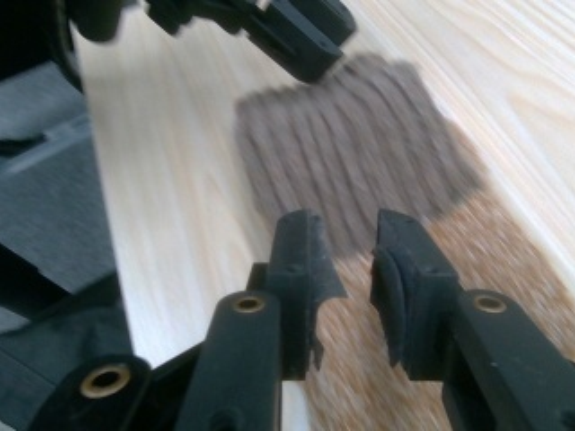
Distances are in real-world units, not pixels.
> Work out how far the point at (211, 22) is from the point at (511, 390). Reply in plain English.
Around 317 millimetres, point to point.
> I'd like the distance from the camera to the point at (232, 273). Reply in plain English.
Looks like 206 millimetres.
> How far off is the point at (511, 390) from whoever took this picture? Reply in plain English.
About 49 millimetres.
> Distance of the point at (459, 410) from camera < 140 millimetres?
yes
